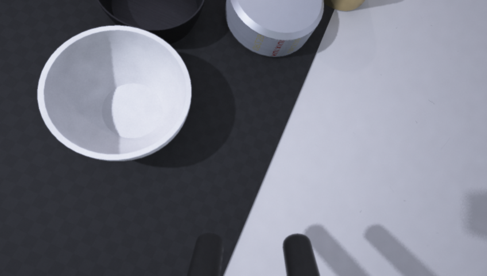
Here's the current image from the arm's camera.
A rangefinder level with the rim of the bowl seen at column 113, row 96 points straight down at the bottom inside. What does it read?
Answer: ~4 cm
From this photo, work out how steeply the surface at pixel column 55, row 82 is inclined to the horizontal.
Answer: ~82 deg
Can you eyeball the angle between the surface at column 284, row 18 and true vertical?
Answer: ~90 deg
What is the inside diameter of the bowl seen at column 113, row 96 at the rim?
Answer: ~9 cm
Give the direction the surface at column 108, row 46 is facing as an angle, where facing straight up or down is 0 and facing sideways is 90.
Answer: ~76 deg
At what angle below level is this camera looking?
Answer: ~73 deg
